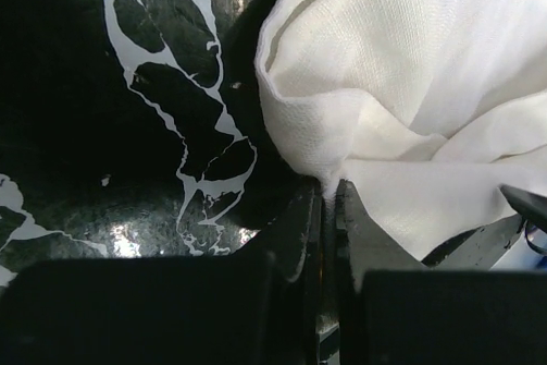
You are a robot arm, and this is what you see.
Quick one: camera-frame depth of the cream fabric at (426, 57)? 6 inches
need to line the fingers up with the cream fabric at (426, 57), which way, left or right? right
